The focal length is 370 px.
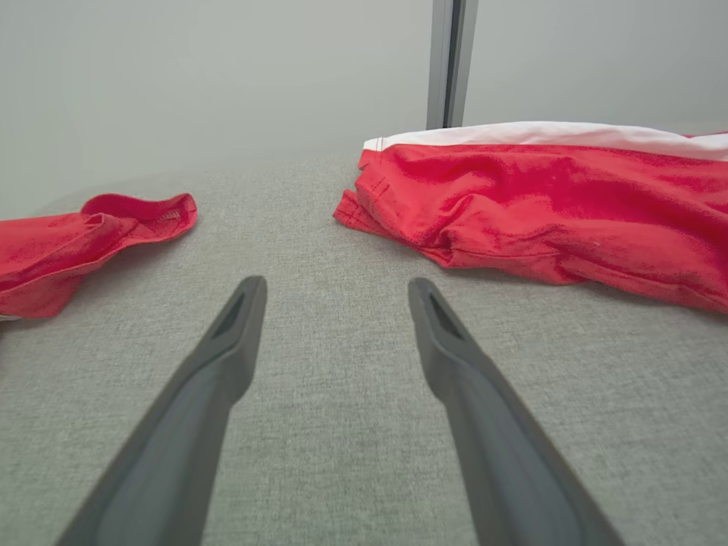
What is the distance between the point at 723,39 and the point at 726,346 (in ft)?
2.32

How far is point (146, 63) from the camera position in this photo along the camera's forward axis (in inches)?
21.03

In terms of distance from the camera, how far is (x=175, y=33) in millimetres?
513

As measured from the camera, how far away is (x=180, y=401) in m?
0.07

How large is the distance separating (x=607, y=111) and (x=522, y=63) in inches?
7.42

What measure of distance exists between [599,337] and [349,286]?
0.12 meters

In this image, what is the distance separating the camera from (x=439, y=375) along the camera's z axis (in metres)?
0.08

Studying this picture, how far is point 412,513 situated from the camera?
5.13 inches

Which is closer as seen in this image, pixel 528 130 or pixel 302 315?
pixel 302 315

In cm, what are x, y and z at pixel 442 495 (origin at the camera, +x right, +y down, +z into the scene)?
(2.8, 7.9, 13.4)

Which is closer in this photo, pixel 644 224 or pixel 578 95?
pixel 644 224

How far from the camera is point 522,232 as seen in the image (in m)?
0.19

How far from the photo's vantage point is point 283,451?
14.6cm

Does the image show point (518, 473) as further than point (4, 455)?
No

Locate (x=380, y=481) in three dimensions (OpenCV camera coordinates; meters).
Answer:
(0.006, 0.077, 0.137)

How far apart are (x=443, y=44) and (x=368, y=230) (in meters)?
0.47

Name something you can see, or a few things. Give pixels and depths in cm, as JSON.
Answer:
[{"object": "garment", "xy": [607, 212], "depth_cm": 20.5}]

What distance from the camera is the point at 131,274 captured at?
0.23 metres
